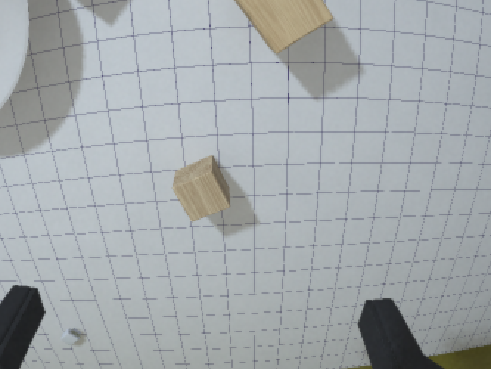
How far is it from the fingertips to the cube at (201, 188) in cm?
23.8
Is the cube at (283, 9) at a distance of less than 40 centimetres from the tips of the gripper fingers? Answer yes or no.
yes
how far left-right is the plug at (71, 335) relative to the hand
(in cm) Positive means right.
-20.0
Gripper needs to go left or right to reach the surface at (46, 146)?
left
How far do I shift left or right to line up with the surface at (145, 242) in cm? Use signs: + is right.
-8.0
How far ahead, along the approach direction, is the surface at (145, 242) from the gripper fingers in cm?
26.6
